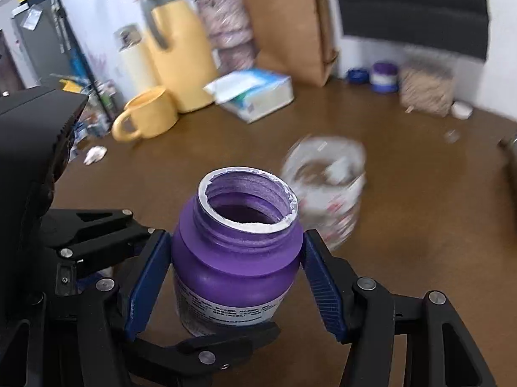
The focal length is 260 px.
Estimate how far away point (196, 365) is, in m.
0.081
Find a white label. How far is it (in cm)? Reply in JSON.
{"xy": [223, 315], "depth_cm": 10.3}
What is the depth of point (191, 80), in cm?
53.1
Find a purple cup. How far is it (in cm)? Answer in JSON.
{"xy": [238, 235], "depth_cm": 8.7}
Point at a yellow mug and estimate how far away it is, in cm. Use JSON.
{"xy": [151, 111], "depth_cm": 49.9}
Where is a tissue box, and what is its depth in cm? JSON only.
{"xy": [263, 98], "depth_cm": 44.8}
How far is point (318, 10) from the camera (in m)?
0.443
